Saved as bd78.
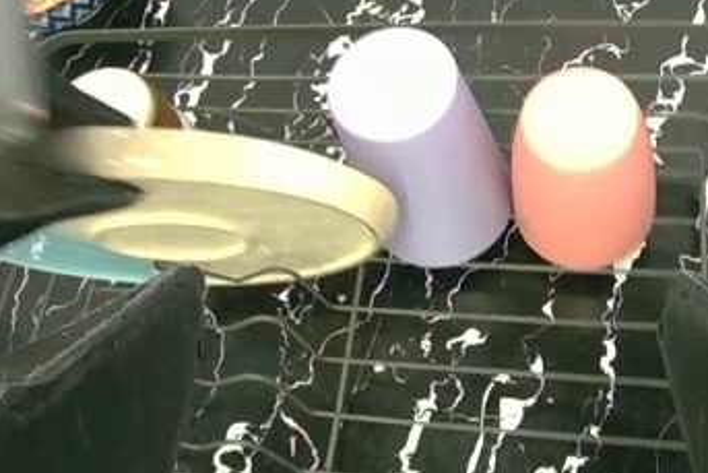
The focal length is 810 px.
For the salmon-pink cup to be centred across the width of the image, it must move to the left.
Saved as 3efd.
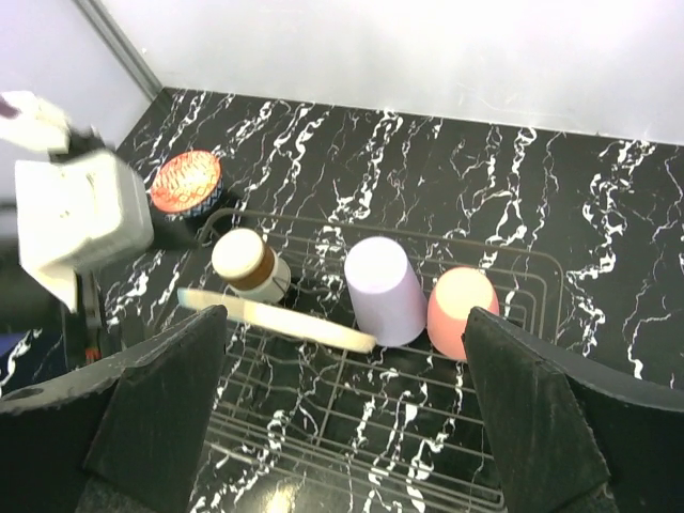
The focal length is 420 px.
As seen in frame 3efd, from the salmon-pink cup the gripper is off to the left.
